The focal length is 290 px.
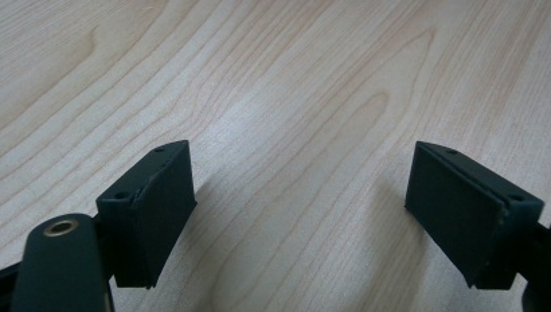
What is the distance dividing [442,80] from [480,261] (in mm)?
90

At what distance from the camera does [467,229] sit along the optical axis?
67 millimetres

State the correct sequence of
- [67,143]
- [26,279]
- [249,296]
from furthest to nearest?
[67,143], [249,296], [26,279]

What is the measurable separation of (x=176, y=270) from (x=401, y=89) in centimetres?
11.3

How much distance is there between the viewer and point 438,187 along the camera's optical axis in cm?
7.6

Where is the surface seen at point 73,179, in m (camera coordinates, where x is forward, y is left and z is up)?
(0.107, 0.075, -0.009)

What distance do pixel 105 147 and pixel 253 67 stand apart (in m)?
0.069

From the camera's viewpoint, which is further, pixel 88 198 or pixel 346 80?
pixel 346 80

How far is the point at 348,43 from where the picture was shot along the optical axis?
5.40 inches

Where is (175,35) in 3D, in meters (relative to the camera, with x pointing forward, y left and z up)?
(0.140, 0.048, 0.058)

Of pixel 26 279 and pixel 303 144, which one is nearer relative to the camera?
pixel 26 279

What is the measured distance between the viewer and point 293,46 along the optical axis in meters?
0.136

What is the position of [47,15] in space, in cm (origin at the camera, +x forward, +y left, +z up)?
(14.6, 11.5, 7.1)

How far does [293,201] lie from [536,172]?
9.2cm

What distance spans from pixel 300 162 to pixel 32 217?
3.79 inches

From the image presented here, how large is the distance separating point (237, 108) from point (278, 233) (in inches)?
2.12

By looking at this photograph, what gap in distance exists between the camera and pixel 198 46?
13.6cm

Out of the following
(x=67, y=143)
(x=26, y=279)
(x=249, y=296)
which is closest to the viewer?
(x=26, y=279)

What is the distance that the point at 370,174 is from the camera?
0.355 feet

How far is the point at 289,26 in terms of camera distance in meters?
0.142

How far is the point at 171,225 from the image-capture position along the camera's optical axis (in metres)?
0.078

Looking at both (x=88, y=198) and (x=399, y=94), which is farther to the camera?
(x=399, y=94)

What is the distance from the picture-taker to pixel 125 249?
2.55 inches
